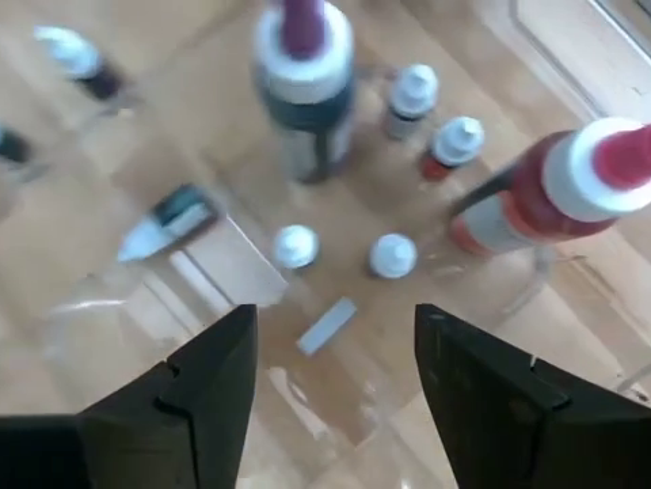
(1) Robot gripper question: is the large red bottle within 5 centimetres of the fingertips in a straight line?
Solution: no
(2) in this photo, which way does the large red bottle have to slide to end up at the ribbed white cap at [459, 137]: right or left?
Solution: left
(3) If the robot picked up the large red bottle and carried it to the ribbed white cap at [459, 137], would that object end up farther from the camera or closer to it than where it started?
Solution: farther
